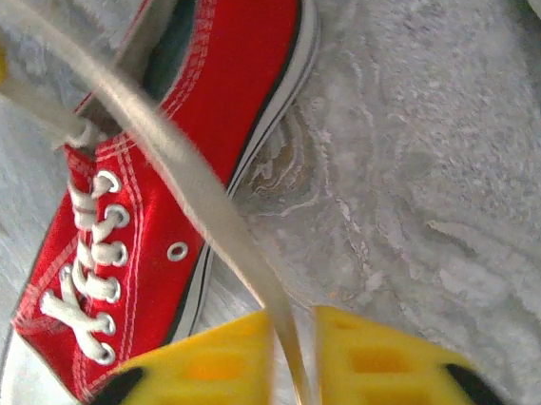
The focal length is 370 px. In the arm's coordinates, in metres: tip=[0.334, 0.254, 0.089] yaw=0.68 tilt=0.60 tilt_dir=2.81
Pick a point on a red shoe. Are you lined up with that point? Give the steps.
Red shoe: at (114, 290)
Where the gripper would land if lowered vertically: (350, 275)
Gap right in the picture: about -0.084 m
Gap up in the picture: about -0.002 m
Picture right, in the arm's axes = (cos(yaw), sin(yaw)) = (cos(0.68), sin(0.68)) = (0.778, 0.629)
Picture up, in the arm's axes = (-sin(yaw), cos(yaw)) = (-0.629, 0.778)
Move = gap right * picture right + gap up * picture up = -0.084 * (0.778, 0.629) + (-0.002) * (-0.629, 0.778) = (-0.064, -0.054) m
Goal = tip + move = (0.334, 0.254) + (-0.064, -0.054) = (0.270, 0.200) m
Length of the move = sqrt((-0.064)^2 + (-0.054)^2) = 0.084 m
Lined up (within 0.02 m)? 0.084 >= 0.02, so no
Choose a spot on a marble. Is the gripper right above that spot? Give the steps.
Marble: at (416, 199)
Where the gripper would land if lowered vertically: (350, 275)
Gap right in the picture: about 0.029 m
Gap up in the picture: about 0.032 m
Picture right, in the arm's axes = (cos(yaw), sin(yaw)) = (cos(0.68), sin(0.68)) = (0.778, 0.629)
Picture up, in the arm's axes = (-sin(yaw), cos(yaw)) = (-0.629, 0.778)
Move = gap right * picture right + gap up * picture up = 0.029 * (0.778, 0.629) + 0.032 * (-0.629, 0.778) = (0.002, 0.043) m
Goal = tip + move = (0.334, 0.254) + (0.002, 0.043) = (0.336, 0.297) m
Length of the move = sqrt(0.002^2 + 0.043^2) = 0.043 m
Lined up (within 0.02 m)? 0.043 >= 0.02, so no
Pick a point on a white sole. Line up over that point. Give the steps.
White sole: at (296, 64)
Where the gripper would land if lowered vertically: (350, 275)
Gap right in the picture: about -0.015 m
Gap up in the picture: about 0.088 m
Picture right, in the arm's axes = (cos(yaw), sin(yaw)) = (cos(0.68), sin(0.68)) = (0.778, 0.629)
Picture up, in the arm's axes = (-sin(yaw), cos(yaw)) = (-0.629, 0.778)
Move = gap right * picture right + gap up * picture up = -0.015 * (0.778, 0.629) + 0.088 * (-0.629, 0.778) = (-0.067, 0.059) m
Goal = tip + move = (0.334, 0.254) + (-0.067, 0.059) = (0.267, 0.313) m
Length of the move = sqrt((-0.067)^2 + 0.059^2) = 0.089 m
Lined up before the move (within 0.02 m)? 0.089 >= 0.02, so no
